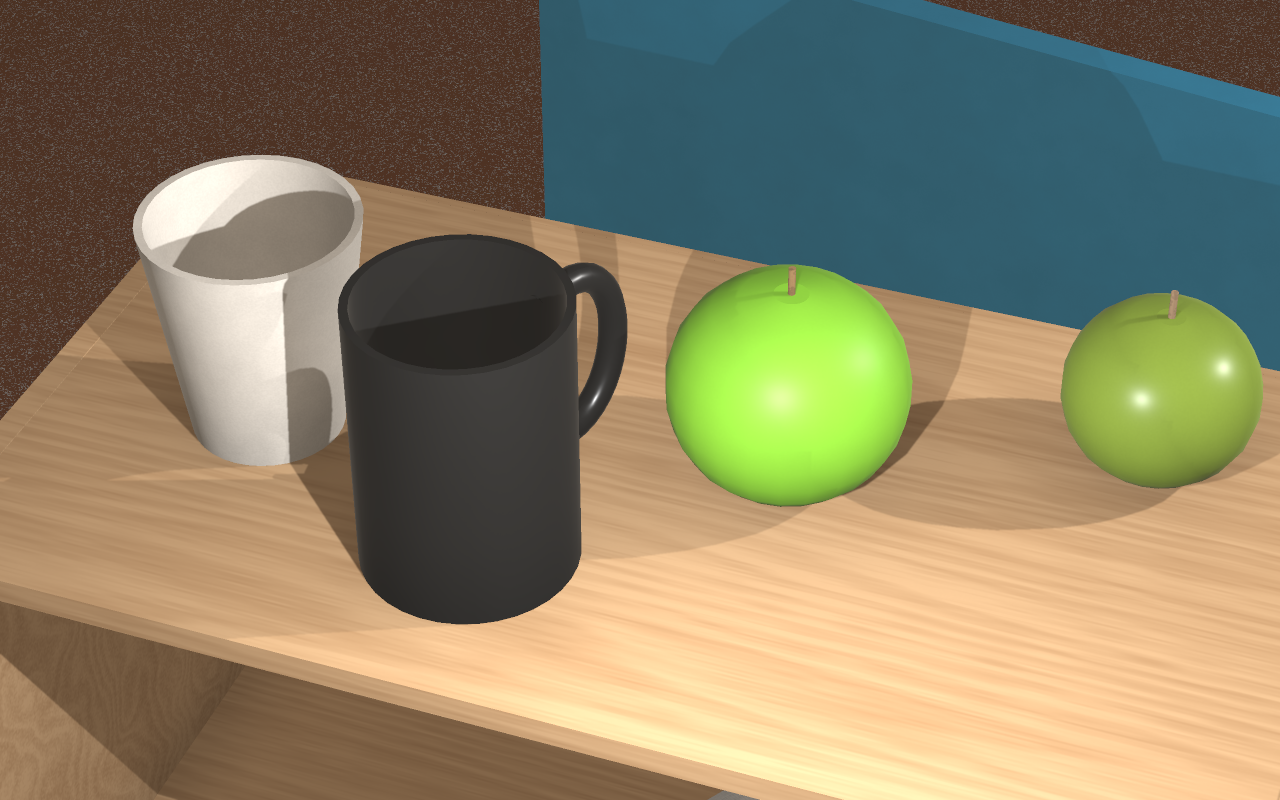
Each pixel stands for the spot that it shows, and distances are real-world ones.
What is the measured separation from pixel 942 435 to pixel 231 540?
25.0cm

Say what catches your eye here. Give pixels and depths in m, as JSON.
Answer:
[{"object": "mug", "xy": [471, 437], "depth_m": 0.878}]

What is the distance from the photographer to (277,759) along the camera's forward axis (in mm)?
1200

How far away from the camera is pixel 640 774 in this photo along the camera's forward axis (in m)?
1.193

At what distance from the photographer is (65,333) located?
3181 millimetres

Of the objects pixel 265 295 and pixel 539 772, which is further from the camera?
pixel 539 772

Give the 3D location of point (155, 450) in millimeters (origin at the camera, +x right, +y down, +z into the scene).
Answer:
(-169, 18, 996)

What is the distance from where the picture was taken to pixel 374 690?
910mm

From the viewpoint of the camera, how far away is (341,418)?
100.0cm

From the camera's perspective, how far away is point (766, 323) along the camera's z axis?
0.929m

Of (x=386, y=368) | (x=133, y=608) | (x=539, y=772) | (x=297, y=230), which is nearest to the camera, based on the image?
(x=386, y=368)

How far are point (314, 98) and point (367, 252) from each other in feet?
8.245

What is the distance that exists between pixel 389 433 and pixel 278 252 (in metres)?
0.143

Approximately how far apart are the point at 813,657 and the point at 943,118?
80.1cm

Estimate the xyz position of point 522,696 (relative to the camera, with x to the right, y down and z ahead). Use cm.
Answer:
(-3.7, 9.3, 89.9)

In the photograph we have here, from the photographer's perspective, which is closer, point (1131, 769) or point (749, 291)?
point (1131, 769)

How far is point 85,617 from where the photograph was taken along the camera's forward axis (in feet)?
3.079

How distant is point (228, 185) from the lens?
38.90 inches
